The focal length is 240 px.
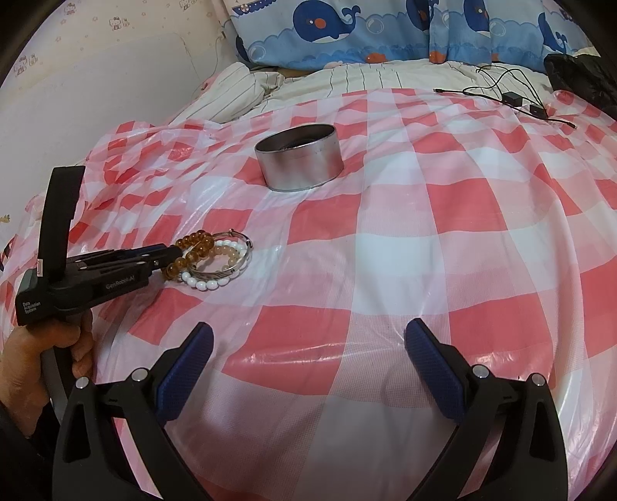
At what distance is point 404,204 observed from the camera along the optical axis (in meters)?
0.167

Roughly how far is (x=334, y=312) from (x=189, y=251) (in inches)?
5.54

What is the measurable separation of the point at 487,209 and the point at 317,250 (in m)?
0.132

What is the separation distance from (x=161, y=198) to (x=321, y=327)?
14.58 inches

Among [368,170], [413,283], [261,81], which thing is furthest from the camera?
[261,81]

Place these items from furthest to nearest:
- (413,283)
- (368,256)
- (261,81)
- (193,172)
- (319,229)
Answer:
(261,81) > (193,172) > (319,229) > (368,256) > (413,283)

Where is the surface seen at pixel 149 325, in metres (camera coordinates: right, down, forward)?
(-0.126, 0.052, 0.151)

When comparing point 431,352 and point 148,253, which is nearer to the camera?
point 431,352

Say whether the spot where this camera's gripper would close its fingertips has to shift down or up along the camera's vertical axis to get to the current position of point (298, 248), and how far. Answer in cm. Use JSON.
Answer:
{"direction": "up", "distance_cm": 4.4}

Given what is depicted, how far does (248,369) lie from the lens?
0.370ft

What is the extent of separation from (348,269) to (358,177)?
4.28 inches

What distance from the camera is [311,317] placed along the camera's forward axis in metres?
0.130

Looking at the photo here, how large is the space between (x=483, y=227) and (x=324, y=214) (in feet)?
0.401

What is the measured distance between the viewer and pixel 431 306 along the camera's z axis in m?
0.112

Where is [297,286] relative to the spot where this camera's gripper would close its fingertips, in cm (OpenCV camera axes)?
(-0.9, -1.9, 2.1)

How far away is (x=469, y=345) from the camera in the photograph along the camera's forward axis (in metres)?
0.086

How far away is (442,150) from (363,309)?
0.619 feet

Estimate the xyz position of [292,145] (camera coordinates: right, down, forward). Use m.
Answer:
(-0.023, -0.152, 0.291)

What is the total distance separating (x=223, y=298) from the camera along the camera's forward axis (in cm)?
16.1

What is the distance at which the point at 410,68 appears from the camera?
0.558 meters

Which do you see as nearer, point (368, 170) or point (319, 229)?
point (319, 229)

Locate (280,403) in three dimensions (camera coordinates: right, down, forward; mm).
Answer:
(-13, 66, 94)

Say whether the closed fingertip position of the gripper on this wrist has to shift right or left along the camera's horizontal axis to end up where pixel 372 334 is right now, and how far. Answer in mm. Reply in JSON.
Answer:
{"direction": "right", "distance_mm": 30}

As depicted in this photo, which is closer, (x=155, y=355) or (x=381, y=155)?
(x=155, y=355)

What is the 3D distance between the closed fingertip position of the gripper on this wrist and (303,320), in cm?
0.5

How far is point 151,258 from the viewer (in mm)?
164

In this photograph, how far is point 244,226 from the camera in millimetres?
221
